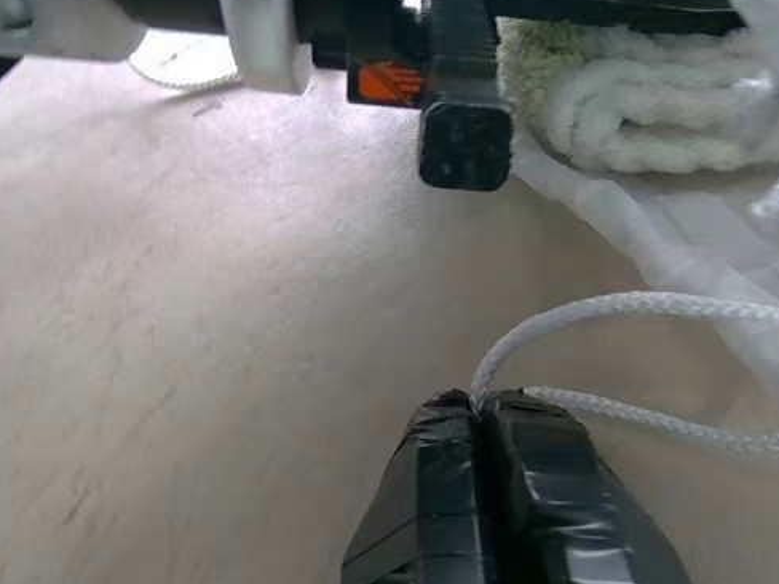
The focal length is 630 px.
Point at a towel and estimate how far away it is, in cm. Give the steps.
Position in the image: (645, 96)
Edge pixels: (649, 172), (653, 35)
Size in pixels = sqrt((653 - 649)^2 + (172 - 35)^2) = 137 px
Actual size ≈ 2.4 cm
Distance from the camera = focal length * actual size / size in pixels = 630 * 2.4 / 137 = 11.0 cm
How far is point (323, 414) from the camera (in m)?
0.112
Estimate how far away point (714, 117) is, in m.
0.114
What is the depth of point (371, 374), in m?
0.117
